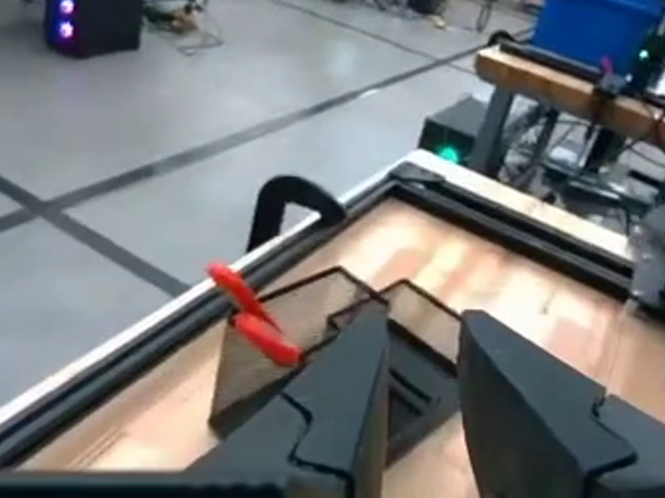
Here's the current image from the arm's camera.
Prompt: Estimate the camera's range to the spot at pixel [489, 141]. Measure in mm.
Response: 1779 mm

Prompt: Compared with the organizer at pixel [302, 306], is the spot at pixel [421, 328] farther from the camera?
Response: yes

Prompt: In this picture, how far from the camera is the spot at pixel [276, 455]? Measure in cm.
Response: 6.1 cm

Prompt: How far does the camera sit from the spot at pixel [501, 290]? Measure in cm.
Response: 67.7 cm

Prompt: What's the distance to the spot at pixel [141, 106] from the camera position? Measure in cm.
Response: 303.6 cm

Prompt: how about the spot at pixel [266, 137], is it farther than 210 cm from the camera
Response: yes

